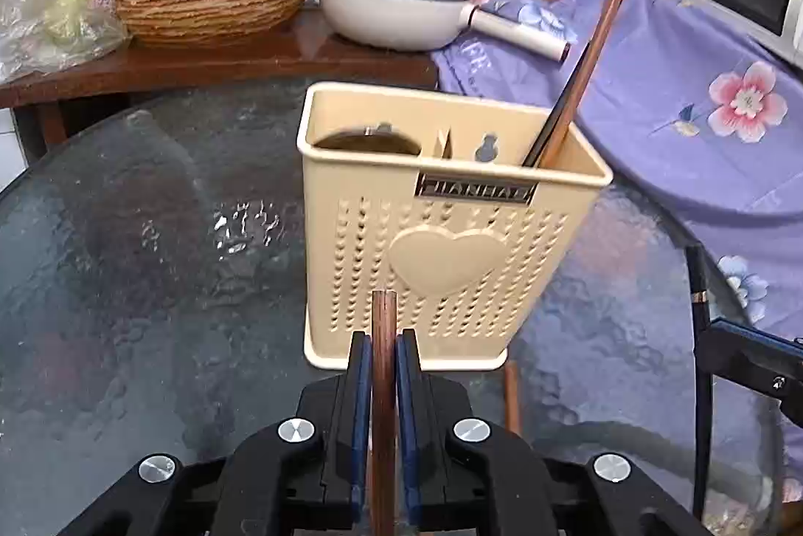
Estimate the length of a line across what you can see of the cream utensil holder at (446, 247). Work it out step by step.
Physical size ≈ 12.9 cm
Edge pixels: (305, 225), (576, 228)
Size in the image = √((576 - 305)² + (228 - 225)²) = 271 px
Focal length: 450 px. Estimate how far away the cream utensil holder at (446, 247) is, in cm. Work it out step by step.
Depth = focal length × physical size / size in the image = 450 × 12.9 / 271 = 21.4 cm
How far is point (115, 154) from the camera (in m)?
0.427
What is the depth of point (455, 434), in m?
0.077
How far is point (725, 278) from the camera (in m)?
0.397
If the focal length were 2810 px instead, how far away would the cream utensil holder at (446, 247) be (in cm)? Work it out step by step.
Depth = focal length × physical size / size in the image = 2810 × 12.9 / 271 = 133.8 cm
